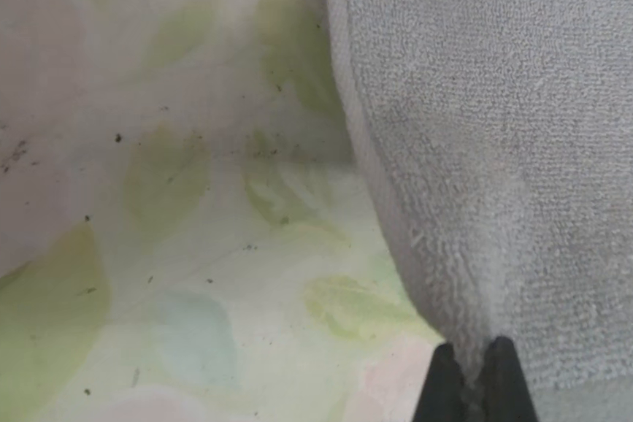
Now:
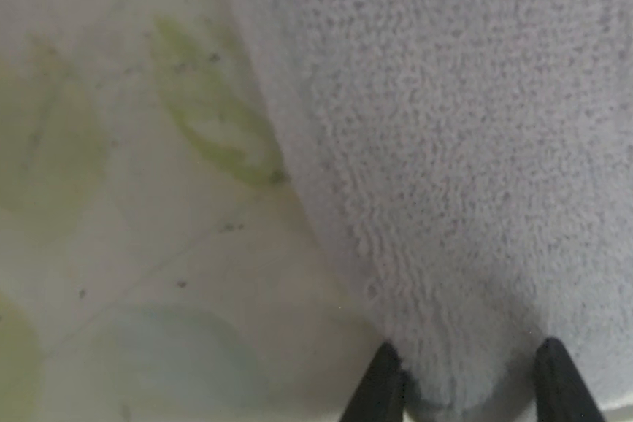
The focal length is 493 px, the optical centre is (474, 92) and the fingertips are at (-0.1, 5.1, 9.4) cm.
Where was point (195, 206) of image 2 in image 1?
[236, 231]
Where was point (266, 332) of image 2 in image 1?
[246, 323]
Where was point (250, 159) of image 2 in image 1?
[274, 207]
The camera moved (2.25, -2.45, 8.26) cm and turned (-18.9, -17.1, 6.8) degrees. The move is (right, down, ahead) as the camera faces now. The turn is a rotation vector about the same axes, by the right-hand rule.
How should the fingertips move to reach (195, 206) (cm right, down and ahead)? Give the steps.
Match in image 1: (236, 231)
Lens distortion: small
Without the rotation = (236, 231) rotated by (18.9, 17.1, -6.8) degrees = (412, 75)
Shift in x = 412 - 195 = 217 px
Pixels from centre = 412 - 474 = -62 px
Depth = (focal length · move right - pixels from centre · move ahead) / shift = (493 · 2.25 - (-62) · 8.26) / 217 = (1109.25 - (-512.12)) / 217 = 1621.37 / 217 = 7.5 cm
Right of the camera = (x - centre x) · depth / focal length = (195 - 474) · 7.5 / 493 = -4.2 cm
Down from the camera = (y - centre y) · depth / focal length = (206 - 92) · 7.5 / 493 = 1.7 cm
Offset = (right, down, depth) - fingertips = (-4.2, 1.7, 7.5) - (-0.1, 5.1, 9.4) = (-4.1, -3.4, -1.9) cm
Is that point where the fingertips would close? no
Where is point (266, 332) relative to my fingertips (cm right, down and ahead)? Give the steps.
Match in image 1: (246, 323)
Lens distortion: small
Without the rotation = (246, 323) rotated by (18.9, 17.1, -6.8) degrees = (435, 148)
Shift in y = 148 - 332 = -184 px
Pixels from centre = 148 - 92 = 56 px
Depth = (focal length · move down - pixels from centre · move ahead) / shift = (493 · (-2.45) - 56 · 8.26) / (-184) = (-1207.85 - 462.56) / (-184) = -1670.41 / (-184) = 9.1 cm
Right of the camera ≈ -3.8 cm
Down from the camera ≈ 4.1 cm
Offset = (right, down, depth) - fingertips = (-3.8, 4.1, 9.1) - (-0.1, 5.1, 9.4) = (-3.7, -1.0, -0.3) cm
Is that point where the fingertips would close? maybe
